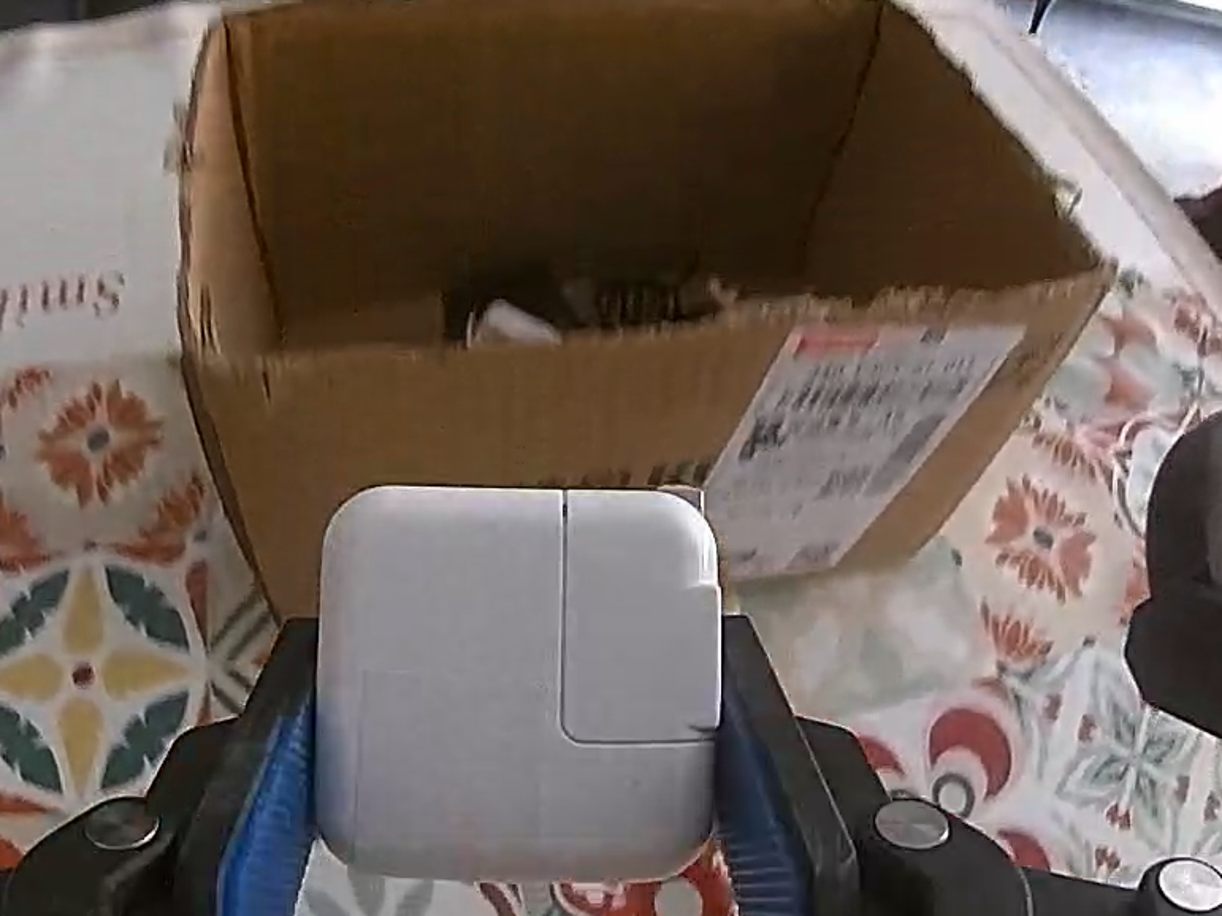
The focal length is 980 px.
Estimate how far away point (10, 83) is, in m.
0.51
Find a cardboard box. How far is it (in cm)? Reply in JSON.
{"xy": [802, 151], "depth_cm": 35.9}
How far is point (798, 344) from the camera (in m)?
0.21
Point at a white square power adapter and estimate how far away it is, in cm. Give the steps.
Location: (520, 652)
Edge pixels: (317, 680), (718, 688)
Apparent span = √((718 - 317)² + (688 - 680)²) = 401 px
Actual span ≈ 4.3 cm
Depth = focal length × actual span / apparent span = 980 × 4.3 / 401 = 10.5 cm
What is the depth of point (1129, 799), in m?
0.28
